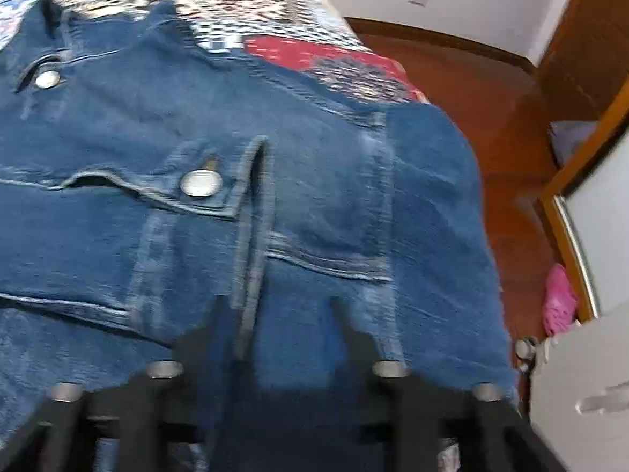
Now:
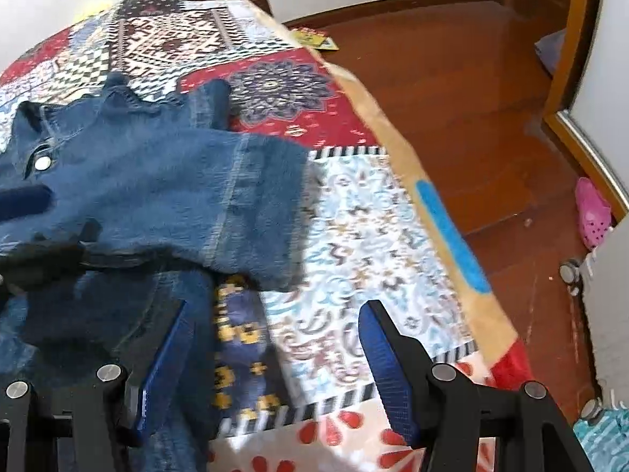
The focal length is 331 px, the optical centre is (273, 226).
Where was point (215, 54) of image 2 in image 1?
[280, 24]
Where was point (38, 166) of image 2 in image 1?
[39, 82]
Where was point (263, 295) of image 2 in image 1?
hidden
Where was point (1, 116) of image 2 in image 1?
[7, 10]
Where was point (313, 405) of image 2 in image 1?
out of view
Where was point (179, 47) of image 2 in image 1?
[238, 1]
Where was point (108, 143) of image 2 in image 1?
[147, 82]
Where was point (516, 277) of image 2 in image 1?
hidden
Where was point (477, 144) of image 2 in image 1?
hidden
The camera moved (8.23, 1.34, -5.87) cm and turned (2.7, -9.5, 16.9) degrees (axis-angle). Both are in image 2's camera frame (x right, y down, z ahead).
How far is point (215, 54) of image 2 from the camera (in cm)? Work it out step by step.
In image 1: (280, 24)
Lens distortion: too large to triangulate
Depth by eye ≈ 43.7 cm
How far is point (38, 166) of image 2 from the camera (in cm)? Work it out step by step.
In image 1: (39, 82)
Lens distortion: too large to triangulate
Depth by eye ≈ 30.2 cm
